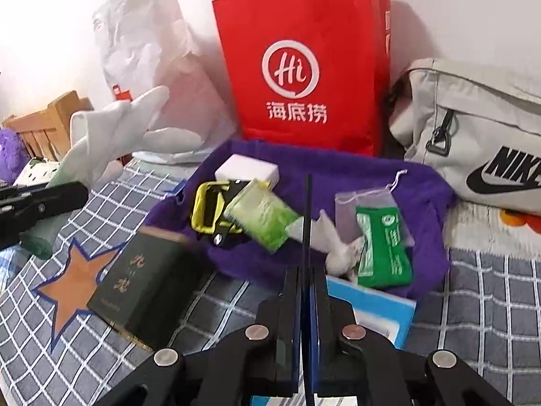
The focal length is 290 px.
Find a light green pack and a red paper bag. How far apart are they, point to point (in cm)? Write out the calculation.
Light green pack: pixel (263, 217), depth ~ 32.1 cm
Red paper bag: pixel (312, 67), depth ~ 35.3 cm
Difference across the image ~ 20.1 cm
Depth difference = 35.3 - 32.1 = 3.2 cm
Total distance = sqrt(difference across the image**2 + depth difference**2) = sqrt(20.1**2 + 3.2**2) = 20.4 cm
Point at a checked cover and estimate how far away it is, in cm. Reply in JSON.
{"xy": [535, 327], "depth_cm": 21.5}
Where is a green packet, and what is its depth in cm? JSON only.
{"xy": [381, 250], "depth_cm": 29.7}
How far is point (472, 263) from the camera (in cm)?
28.8
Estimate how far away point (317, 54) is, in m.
0.339
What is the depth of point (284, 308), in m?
0.091
